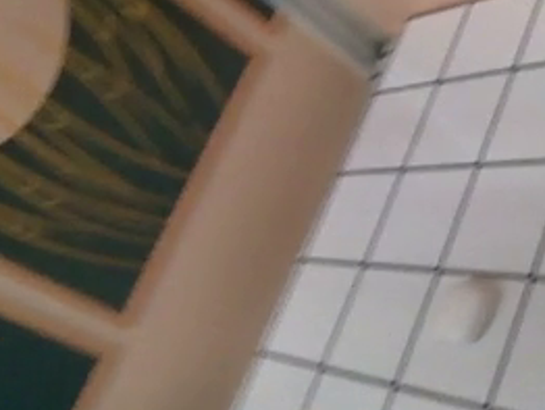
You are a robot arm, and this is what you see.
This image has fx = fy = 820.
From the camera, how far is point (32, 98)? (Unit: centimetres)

79.3

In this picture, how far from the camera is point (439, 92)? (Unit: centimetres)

79.0

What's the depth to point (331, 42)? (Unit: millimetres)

966

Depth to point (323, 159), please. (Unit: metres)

0.952

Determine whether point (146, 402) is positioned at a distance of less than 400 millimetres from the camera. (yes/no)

No

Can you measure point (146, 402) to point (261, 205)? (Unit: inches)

9.3

